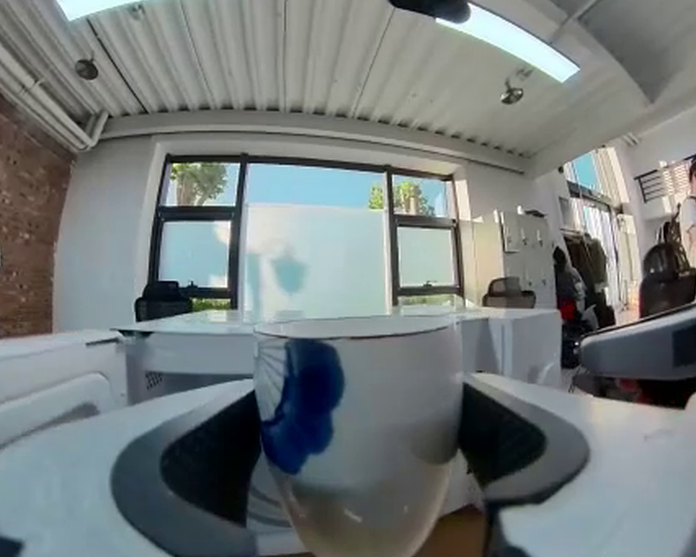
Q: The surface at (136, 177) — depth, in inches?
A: 74.8 inches.
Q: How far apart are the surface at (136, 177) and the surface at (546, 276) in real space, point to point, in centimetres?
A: 446.4 centimetres.
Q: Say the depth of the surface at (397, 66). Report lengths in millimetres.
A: 1642 millimetres.
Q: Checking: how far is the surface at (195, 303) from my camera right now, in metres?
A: 2.254 metres.
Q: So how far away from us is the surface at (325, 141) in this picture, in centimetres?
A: 242.5 centimetres.
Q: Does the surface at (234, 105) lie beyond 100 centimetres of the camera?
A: Yes.
